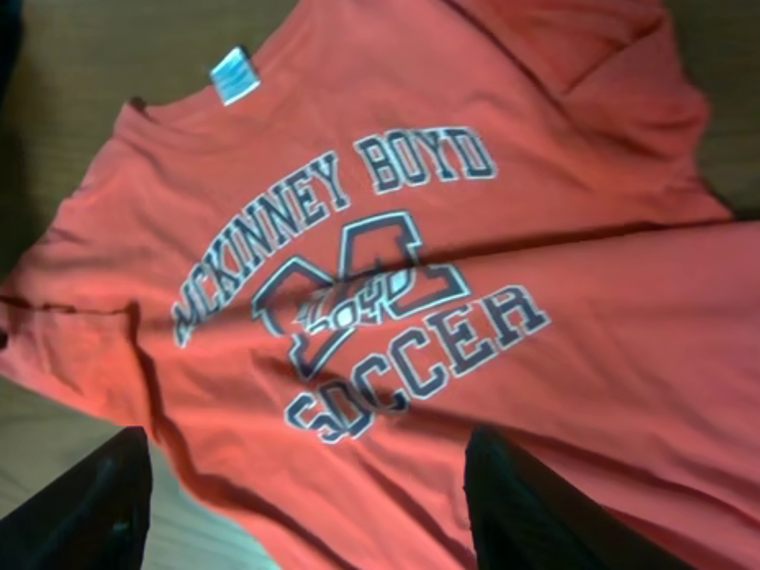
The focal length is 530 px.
When the small white tag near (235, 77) is moved to the orange-red garment near (336, 277), is the motion up or down in the image?
down

To be horizontally centred in the wrist-camera photo, does the small white tag need to move right or left?
right

Can you tell me which way the gripper should slide sideways to line up with the orange-red garment near (336, 277)?
right

